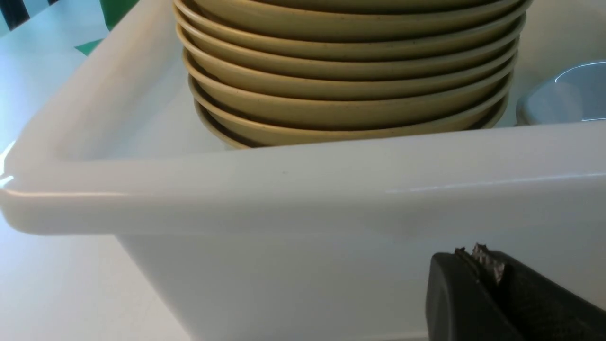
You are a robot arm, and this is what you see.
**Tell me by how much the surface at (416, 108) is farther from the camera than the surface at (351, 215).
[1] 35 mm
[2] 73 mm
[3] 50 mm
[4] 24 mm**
2

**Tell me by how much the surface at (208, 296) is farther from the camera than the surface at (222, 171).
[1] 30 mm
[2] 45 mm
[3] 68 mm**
3

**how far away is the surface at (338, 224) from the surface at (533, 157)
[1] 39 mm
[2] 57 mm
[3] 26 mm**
2

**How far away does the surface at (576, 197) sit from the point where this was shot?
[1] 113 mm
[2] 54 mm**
1

